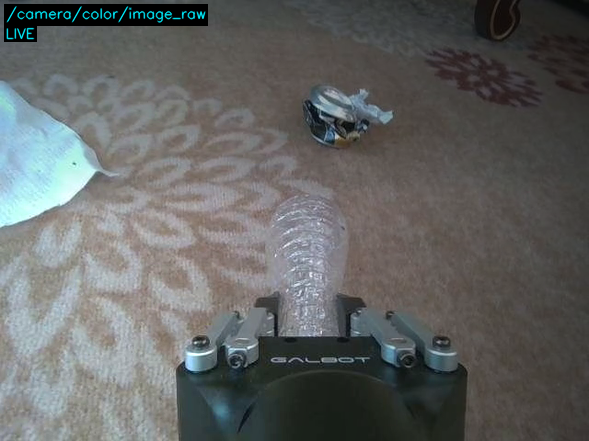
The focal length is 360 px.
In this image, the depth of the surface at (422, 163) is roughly 413 millimetres.
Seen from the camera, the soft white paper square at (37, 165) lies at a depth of 307 millimetres.
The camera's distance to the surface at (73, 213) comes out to 287 millimetres.
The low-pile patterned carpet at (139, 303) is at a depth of 245 millimetres.
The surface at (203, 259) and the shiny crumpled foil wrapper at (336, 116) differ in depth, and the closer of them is the surface at (203, 259).
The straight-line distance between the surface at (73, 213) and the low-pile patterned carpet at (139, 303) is 104 millimetres.
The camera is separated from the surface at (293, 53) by 563 millimetres.
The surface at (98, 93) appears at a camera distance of 408 millimetres.
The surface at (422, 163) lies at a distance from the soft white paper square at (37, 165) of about 386 millimetres.
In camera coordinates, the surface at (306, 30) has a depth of 637 millimetres.
